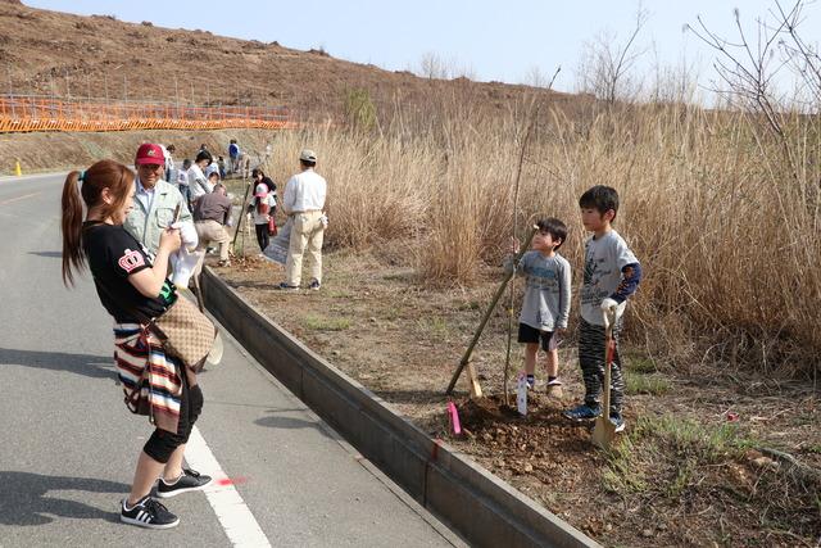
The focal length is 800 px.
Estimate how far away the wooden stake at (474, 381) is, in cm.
520.7
